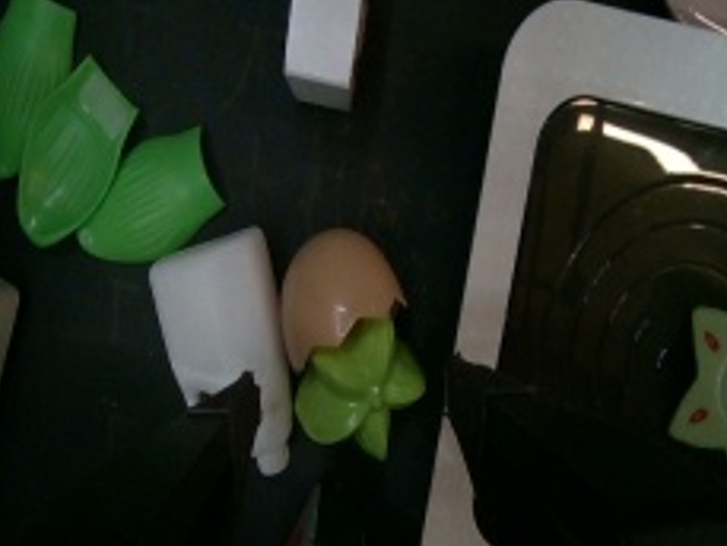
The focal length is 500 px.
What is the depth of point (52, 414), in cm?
20.0
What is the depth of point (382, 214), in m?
0.186
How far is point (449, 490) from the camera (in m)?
0.162
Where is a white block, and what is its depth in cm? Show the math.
Location: (331, 1)
Edge pixels: (290, 5), (362, 13)
Apparent size = sqrt((362 - 290)**2 + (13 - 5)**2) = 72 px
True size ~ 2.1 cm
Depth = focal length * true size / apparent size = 500 * 2.1 / 72 = 14.6 cm
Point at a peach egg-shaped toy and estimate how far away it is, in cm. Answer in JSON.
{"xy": [341, 287], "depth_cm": 15.9}
